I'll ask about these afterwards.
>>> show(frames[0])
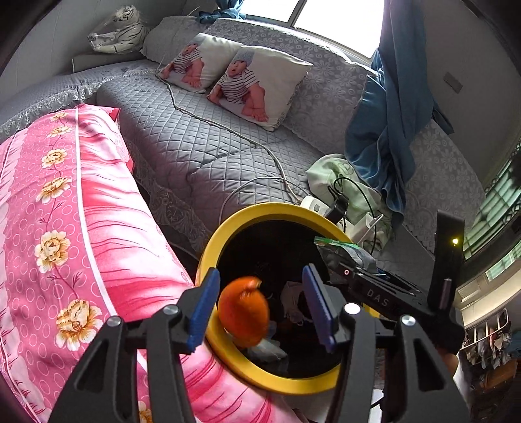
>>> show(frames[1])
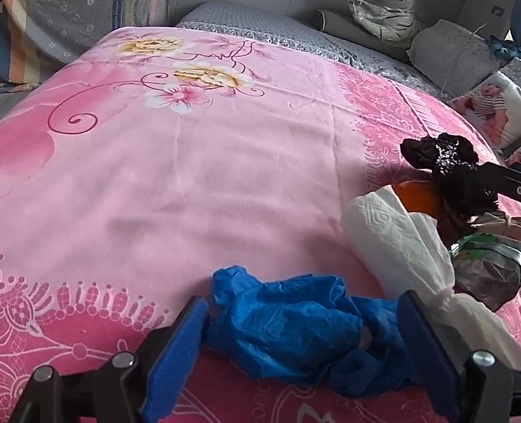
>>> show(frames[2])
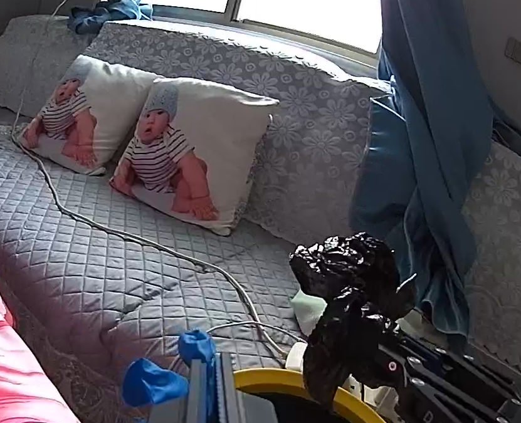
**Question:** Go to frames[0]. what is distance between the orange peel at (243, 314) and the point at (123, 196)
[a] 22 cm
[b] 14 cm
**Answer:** [a] 22 cm

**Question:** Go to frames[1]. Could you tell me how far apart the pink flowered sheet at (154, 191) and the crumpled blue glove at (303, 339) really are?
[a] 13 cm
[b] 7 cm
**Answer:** [a] 13 cm

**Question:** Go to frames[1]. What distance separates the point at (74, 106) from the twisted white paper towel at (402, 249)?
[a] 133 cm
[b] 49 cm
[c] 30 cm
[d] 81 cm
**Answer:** [c] 30 cm

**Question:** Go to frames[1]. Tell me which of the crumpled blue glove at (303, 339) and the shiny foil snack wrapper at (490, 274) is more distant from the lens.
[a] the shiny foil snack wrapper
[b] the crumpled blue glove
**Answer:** [a] the shiny foil snack wrapper

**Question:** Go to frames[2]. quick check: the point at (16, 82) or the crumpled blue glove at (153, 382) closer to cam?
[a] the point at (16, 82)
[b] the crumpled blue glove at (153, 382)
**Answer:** [b] the crumpled blue glove at (153, 382)

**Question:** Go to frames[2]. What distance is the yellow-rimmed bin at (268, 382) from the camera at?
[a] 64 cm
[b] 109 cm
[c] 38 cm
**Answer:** [c] 38 cm

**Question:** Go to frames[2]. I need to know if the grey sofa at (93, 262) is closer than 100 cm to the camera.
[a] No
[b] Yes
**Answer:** [b] Yes

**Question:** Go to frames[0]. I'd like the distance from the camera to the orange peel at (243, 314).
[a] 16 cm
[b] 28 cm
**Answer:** [a] 16 cm

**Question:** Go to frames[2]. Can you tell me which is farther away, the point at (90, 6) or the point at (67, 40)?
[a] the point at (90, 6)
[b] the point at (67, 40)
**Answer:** [a] the point at (90, 6)

